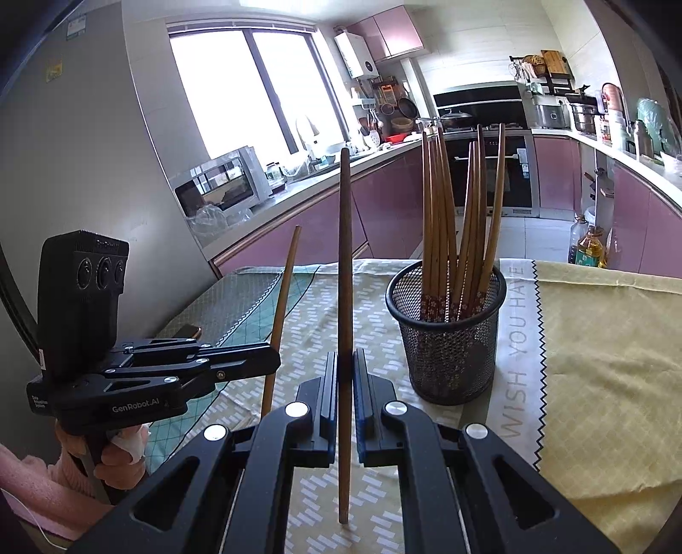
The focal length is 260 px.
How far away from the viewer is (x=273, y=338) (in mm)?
168

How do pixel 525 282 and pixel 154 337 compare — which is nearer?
pixel 525 282

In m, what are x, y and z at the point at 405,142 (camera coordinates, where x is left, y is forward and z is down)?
(-0.486, 1.722, -1.164)

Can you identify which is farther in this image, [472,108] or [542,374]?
[472,108]

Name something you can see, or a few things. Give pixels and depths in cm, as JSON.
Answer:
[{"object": "darker chopstick", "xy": [345, 298], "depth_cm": 11.5}]

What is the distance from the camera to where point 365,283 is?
380 mm

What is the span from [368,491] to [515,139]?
2342 millimetres

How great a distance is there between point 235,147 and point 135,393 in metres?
1.646

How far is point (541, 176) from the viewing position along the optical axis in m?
1.516

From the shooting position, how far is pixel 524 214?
1813mm

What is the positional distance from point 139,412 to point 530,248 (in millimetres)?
2016

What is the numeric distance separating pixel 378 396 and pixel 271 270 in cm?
47.6

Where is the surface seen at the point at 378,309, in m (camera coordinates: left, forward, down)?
(-0.046, 0.335, 0.019)

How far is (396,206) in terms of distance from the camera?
1507mm

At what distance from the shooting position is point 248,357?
5.81 inches

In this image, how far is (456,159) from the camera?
1884 millimetres

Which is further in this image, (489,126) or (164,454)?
(489,126)

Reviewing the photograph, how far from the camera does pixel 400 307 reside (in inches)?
8.29
